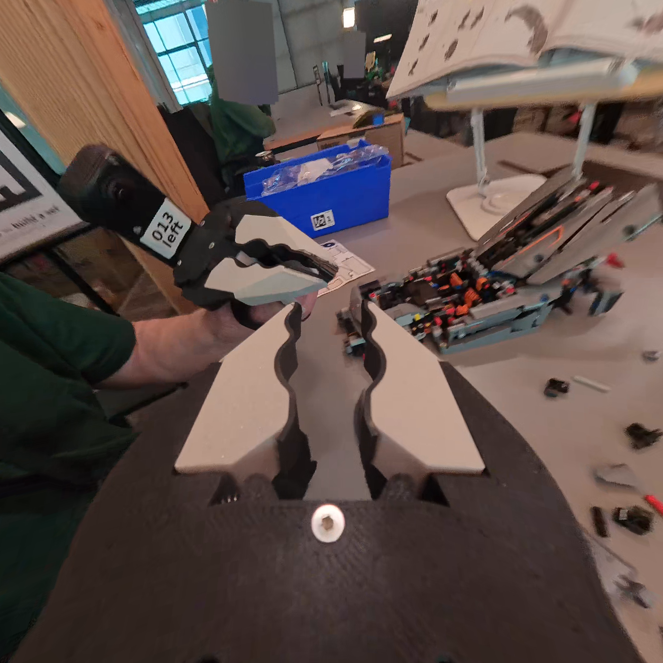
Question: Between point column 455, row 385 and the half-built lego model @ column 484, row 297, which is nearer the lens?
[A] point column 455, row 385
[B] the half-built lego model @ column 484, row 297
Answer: A

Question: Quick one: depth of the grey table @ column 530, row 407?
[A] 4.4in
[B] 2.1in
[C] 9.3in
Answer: C

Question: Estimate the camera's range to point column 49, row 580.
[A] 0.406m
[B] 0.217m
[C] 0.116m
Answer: B

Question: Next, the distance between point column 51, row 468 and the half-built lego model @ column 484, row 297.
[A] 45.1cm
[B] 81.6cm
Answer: A

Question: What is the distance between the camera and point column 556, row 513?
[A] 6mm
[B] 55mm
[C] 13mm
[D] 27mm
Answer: B

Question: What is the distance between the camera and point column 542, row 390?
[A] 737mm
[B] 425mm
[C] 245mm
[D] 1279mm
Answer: C

